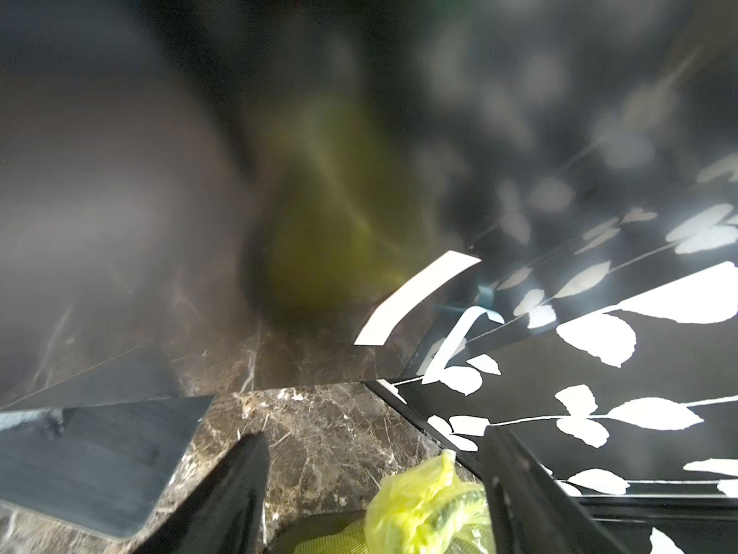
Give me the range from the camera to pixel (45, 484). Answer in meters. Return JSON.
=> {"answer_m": 0.296}
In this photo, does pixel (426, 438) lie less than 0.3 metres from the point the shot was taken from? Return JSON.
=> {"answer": false}
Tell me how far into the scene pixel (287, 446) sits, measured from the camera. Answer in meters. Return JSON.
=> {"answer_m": 0.460}
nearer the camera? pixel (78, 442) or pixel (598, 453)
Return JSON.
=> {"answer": "pixel (78, 442)"}
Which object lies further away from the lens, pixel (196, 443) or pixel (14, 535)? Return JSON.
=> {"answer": "pixel (196, 443)"}
